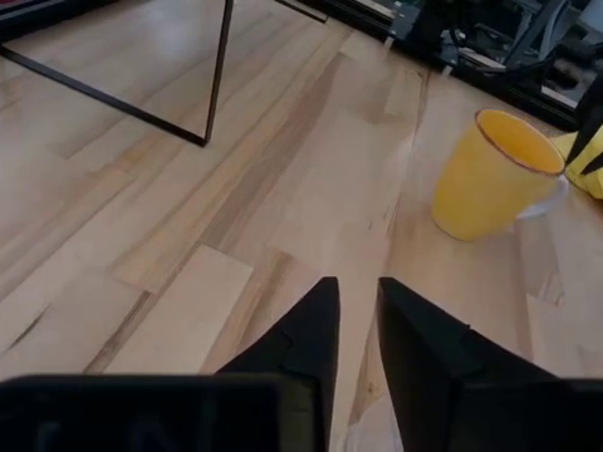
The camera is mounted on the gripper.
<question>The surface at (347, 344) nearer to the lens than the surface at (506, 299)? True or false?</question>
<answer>true</answer>
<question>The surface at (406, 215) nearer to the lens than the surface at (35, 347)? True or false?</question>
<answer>false</answer>
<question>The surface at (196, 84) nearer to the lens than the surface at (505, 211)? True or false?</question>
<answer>false</answer>
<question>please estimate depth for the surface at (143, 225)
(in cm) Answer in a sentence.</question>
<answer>The camera is 29.5 cm from the surface at (143, 225).</answer>
